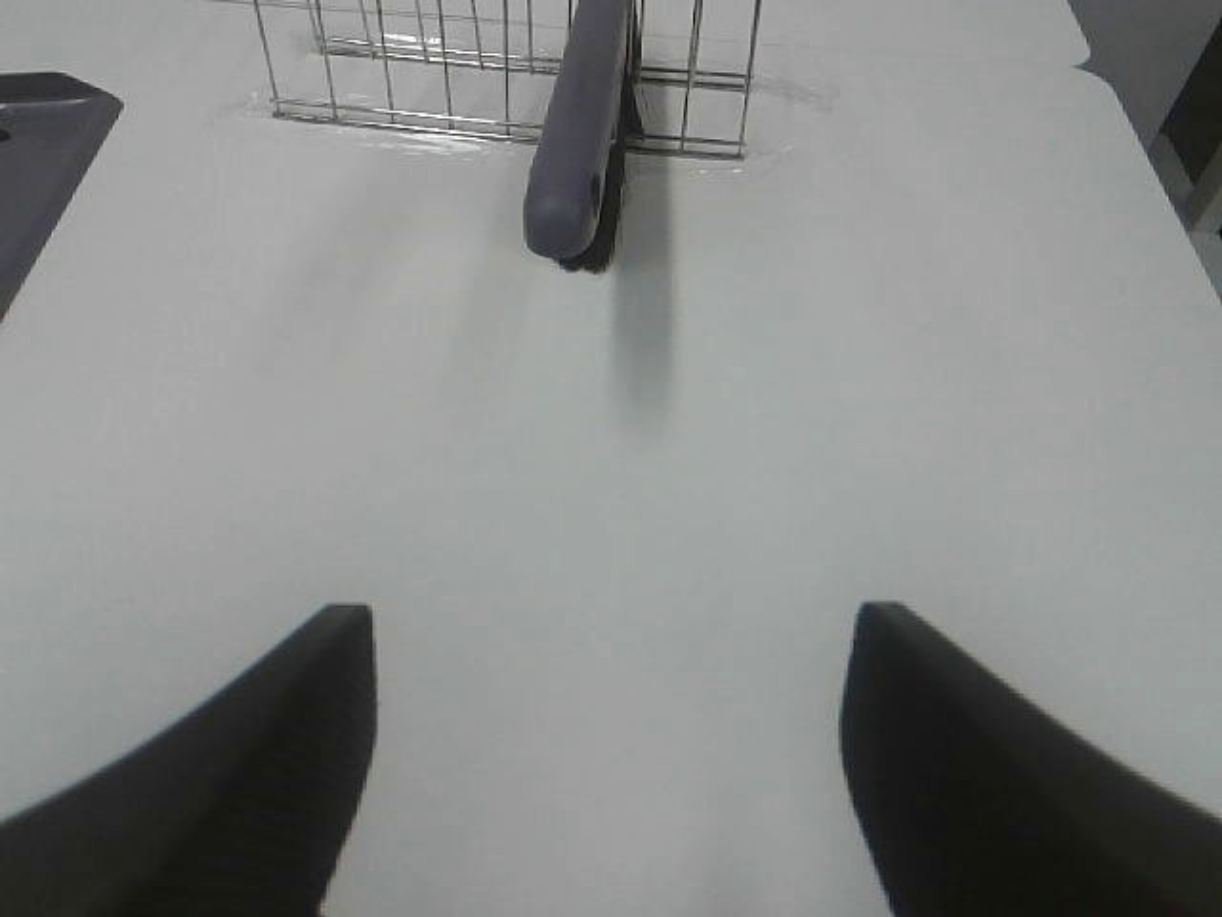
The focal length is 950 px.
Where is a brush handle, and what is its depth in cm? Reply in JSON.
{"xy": [562, 209], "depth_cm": 34.4}
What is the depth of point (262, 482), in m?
0.423
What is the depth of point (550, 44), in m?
0.682
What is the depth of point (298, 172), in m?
0.572
